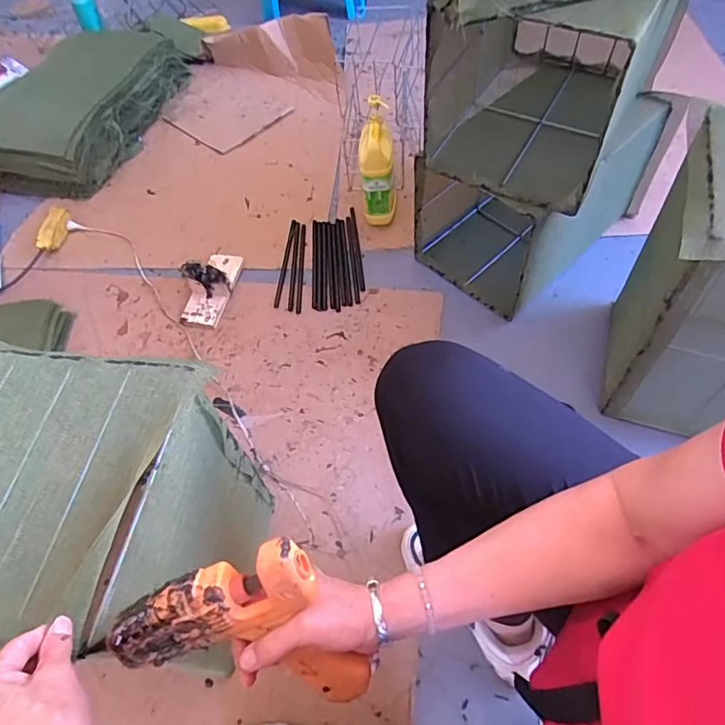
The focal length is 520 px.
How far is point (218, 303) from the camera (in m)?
1.08
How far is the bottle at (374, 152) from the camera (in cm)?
117.5
